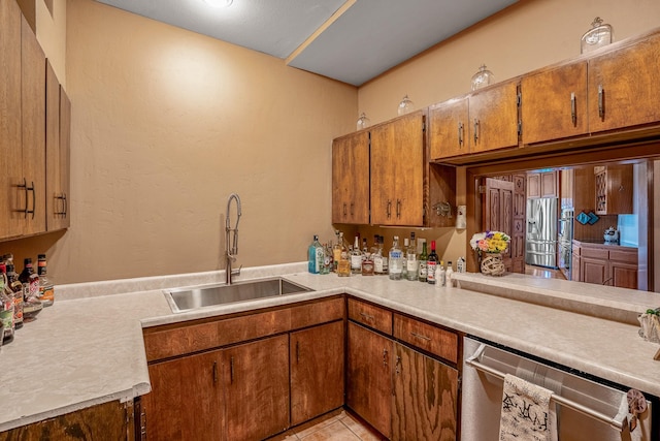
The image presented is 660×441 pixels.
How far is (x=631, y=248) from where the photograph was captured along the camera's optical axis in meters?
1.59

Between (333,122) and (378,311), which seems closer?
(378,311)

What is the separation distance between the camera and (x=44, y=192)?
1.35 metres

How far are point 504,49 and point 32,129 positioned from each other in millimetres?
2502

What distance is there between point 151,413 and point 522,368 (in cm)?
169

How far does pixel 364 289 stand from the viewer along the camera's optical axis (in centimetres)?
212

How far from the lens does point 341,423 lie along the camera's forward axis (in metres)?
2.12

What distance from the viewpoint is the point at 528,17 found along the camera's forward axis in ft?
6.23

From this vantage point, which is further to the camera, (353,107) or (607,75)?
(353,107)

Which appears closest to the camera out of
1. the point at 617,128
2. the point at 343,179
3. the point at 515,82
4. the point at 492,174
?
the point at 617,128

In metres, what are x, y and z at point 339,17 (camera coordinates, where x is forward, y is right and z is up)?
(2.06, 0.06, 1.32)

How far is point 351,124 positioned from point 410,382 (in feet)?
7.63

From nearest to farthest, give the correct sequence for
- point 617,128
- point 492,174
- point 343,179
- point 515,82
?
1. point 617,128
2. point 515,82
3. point 492,174
4. point 343,179

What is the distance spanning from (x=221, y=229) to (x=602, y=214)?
2.40 m

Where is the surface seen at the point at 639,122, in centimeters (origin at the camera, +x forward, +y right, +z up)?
(128, 125, 40)

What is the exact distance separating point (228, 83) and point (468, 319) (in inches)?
90.2

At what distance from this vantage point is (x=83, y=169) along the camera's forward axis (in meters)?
1.95

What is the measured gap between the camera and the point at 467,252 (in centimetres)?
224

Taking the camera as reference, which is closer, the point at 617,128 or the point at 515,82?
the point at 617,128

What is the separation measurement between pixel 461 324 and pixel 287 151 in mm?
1927

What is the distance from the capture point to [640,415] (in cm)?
99

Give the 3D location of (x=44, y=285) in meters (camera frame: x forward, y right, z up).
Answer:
(1.74, -1.57, -0.36)

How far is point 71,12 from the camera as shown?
1896 mm
